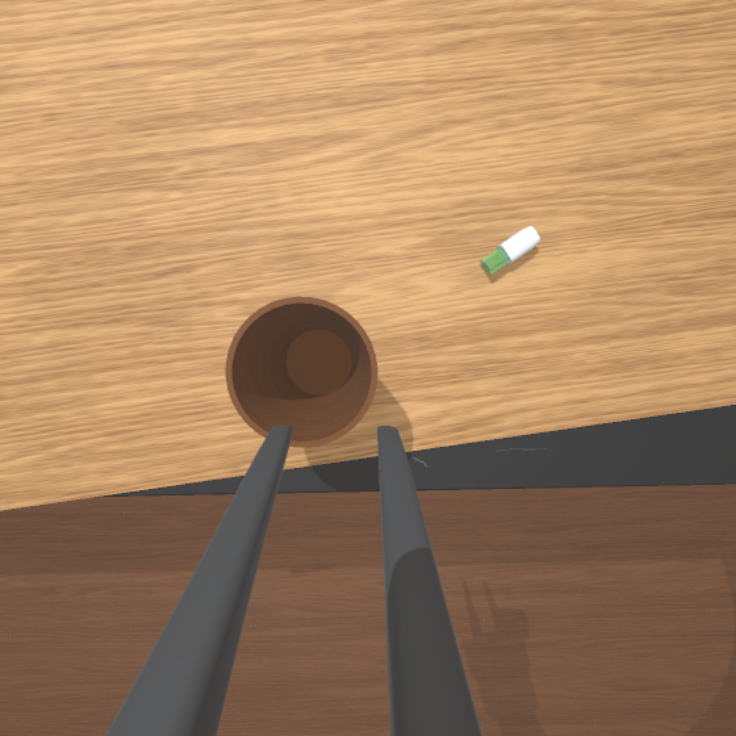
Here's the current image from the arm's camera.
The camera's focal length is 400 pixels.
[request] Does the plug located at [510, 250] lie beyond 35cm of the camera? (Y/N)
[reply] N
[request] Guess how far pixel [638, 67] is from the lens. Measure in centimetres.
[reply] 27cm from the camera.
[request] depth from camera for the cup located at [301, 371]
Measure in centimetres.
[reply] Roughly 27cm from the viewpoint.
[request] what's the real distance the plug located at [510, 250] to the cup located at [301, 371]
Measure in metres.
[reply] roughly 0.16m
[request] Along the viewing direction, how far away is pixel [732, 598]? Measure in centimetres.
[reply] It's roughly 112cm from the lens.
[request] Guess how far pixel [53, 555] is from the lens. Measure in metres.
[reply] That's 1.06m.
